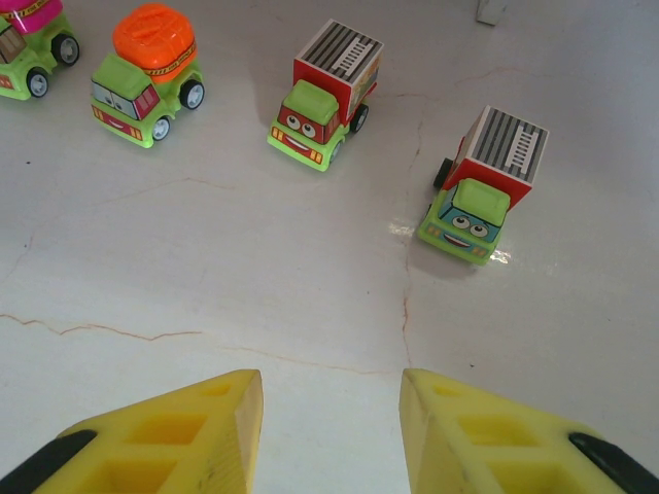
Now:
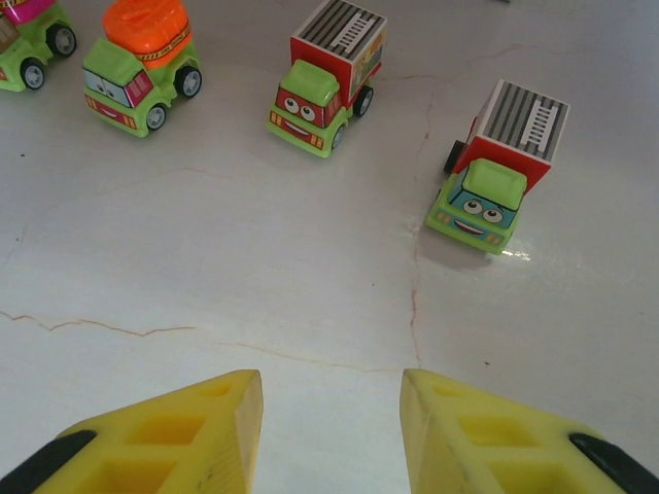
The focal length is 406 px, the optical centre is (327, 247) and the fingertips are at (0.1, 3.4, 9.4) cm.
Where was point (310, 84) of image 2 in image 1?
[311, 104]
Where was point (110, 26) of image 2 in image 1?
[120, 42]
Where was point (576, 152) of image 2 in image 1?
[553, 171]
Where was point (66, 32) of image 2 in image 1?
[70, 41]
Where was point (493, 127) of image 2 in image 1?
[481, 150]
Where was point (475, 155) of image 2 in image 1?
[463, 175]
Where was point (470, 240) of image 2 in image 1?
[457, 252]
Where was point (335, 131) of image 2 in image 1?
[333, 147]
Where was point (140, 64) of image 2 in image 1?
[148, 79]
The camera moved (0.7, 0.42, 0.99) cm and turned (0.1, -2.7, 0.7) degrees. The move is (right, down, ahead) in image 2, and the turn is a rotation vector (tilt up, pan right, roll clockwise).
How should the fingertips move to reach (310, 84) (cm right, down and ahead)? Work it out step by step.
Same point in image 1: (311, 104)
Lens distortion: small
With the camera's turn undone = (311, 104) rotated by (-0.1, 2.7, -0.7) degrees = (328, 105)
Shift in y = 105 - 84 = 21 px
Pixels from centre = 105 - 247 = -142 px
Depth = (focal length · move down - pixels from centre · move ahead) / shift = (406 · 0.42 - (-142) · 0.99) / 21 = (170.52 - (-140.58)) / 21 = 311.1 / 21 = 14.8 cm
Right of the camera = (x - centre x) · depth / focal length = (310 - 327) · 14.8 / 406 = -0.6 cm
Down from the camera = (y - centre y) · depth / focal length = (84 - 247) · 14.8 / 406 = -5.9 cm
From the fingertips = (right, down, depth) - fingertips = (-0.6, -5.9, 14.8) - (0.1, 3.4, 9.4) = (-0.7, -9.3, 5.4) cm
Would the fingertips close on that exact spot? no
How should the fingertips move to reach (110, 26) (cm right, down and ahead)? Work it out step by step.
Same point in image 1: (120, 42)
Lens distortion: small
With the camera's turn undone = (120, 42) rotated by (-0.1, 2.7, -0.7) degrees = (141, 50)
Shift in x = 141 - 110 = 31 px
Pixels from centre = 141 - 327 = -186 px
Depth = (focal length · move right - pixels from centre · move ahead) / shift = (406 · 0.7 - (-186) · 0.99) / 31 = (284.2 - (-184.14)) / 31 = 468.34 / 31 = 15.1 cm
Right of the camera ≈ -8.2 cm
Down from the camera ≈ -8.3 cm
From the fingertips = (right, down, depth) - fingertips = (-8.2, -8.3, 15.1) - (0.1, 3.4, 9.4) = (-8.3, -11.7, 5.7) cm
Would the fingertips close on that exact spot? no
